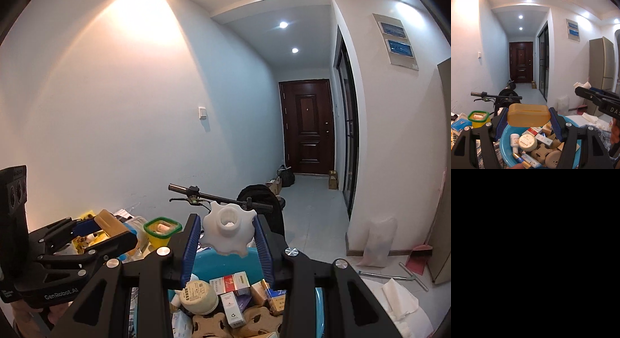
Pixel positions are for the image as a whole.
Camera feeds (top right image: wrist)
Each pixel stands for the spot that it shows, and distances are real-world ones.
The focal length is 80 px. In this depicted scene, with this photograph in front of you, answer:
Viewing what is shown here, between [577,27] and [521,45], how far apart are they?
2.94 meters

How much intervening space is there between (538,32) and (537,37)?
1.311 ft

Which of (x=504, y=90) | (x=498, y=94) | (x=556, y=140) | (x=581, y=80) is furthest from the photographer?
(x=498, y=94)

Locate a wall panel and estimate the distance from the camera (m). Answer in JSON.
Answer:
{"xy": [573, 30], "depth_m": 1.274}

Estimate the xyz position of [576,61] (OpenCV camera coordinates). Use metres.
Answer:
(0.862, -0.491, 1.465)

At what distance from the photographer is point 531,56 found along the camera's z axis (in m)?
3.82

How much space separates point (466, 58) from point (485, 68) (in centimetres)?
59.0

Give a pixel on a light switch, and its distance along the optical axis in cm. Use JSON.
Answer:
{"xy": [479, 55], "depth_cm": 94.8}

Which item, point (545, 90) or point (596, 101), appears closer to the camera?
point (596, 101)

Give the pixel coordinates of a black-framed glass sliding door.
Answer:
(543, 62)

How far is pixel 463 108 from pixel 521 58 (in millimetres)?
3572

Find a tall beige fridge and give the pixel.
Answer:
(602, 62)

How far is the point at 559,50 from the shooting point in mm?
1369

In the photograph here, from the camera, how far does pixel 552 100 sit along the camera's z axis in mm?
1624

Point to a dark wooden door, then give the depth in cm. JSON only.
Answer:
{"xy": [521, 62], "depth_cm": 383.5}

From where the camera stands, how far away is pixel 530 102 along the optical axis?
226.4cm

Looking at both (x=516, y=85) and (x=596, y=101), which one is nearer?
(x=596, y=101)

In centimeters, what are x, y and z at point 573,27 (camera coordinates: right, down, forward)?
(86.0, -123.2, 125.4)

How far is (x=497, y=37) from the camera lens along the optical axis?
5.483 feet

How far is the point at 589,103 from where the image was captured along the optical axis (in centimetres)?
157.3

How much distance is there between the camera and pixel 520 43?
11.688 feet

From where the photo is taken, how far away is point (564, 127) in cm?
7.3
